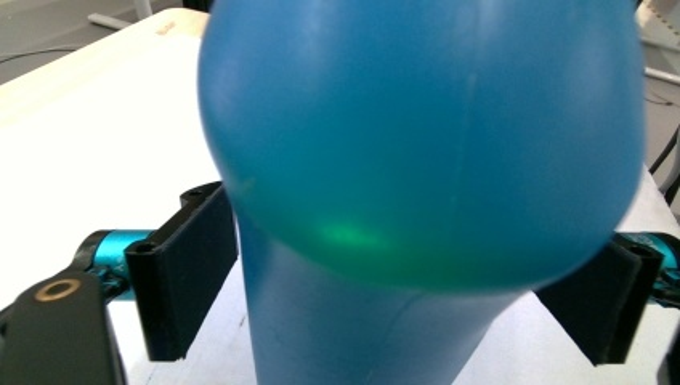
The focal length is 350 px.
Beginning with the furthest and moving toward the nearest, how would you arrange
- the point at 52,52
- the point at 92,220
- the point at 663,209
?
the point at 52,52 → the point at 663,209 → the point at 92,220

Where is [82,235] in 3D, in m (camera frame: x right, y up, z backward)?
(-0.148, -0.024, -0.199)

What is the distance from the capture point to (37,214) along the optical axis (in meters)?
0.21

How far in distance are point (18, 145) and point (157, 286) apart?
0.885 feet

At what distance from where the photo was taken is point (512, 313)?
19.4cm

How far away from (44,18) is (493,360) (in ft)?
8.42

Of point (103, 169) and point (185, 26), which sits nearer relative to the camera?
point (103, 169)

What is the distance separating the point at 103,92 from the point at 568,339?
39.1 centimetres

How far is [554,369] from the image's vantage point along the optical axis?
0.17 m

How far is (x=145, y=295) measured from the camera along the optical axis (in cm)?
6.7

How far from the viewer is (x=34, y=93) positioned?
317mm

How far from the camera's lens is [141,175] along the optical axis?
0.24 metres

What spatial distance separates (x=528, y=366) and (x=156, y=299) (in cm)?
18.1

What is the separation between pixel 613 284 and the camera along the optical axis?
0.07 metres

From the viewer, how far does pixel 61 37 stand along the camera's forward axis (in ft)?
5.64

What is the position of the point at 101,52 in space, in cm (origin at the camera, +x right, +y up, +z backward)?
(-26.9, 15.8, -38.9)

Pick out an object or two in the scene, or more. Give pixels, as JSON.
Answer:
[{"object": "bottle", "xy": [417, 161]}]

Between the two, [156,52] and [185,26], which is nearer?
[156,52]
